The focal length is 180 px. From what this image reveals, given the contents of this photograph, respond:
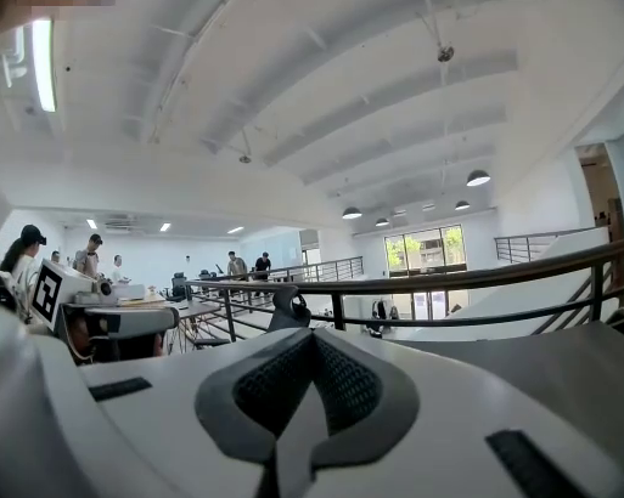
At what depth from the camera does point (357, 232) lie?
7.181 m

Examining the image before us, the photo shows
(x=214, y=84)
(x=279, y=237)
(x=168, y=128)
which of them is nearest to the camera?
(x=214, y=84)

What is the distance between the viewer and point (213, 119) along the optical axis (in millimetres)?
2613

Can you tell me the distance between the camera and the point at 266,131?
10.750 feet

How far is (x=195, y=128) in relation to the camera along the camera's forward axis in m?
2.673

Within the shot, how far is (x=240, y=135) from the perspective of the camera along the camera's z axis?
3.258m

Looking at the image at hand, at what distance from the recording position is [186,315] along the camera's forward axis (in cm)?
161.1

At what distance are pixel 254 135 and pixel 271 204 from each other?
1.748 meters

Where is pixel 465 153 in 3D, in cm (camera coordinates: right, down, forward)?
(429.9, -265.2, 387.3)

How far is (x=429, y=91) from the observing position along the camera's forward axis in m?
2.228

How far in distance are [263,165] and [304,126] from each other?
1599 mm

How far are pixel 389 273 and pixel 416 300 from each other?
2.261 metres

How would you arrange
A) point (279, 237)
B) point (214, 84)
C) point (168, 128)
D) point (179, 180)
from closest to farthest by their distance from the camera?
point (214, 84) → point (168, 128) → point (179, 180) → point (279, 237)

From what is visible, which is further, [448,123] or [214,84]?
[448,123]

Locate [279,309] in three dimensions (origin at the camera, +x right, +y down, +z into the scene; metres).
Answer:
(-0.224, 0.411, 1.218)

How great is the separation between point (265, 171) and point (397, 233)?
5155 mm

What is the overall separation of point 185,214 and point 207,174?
96.6 cm

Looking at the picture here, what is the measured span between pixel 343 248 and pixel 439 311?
5266mm

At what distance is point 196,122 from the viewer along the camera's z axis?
8.320 feet

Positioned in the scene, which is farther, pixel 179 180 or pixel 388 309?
pixel 388 309

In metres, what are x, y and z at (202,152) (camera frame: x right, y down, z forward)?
(-2.286, -1.987, 3.230)

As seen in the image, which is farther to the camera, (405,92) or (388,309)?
(388,309)

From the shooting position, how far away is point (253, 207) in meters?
4.190
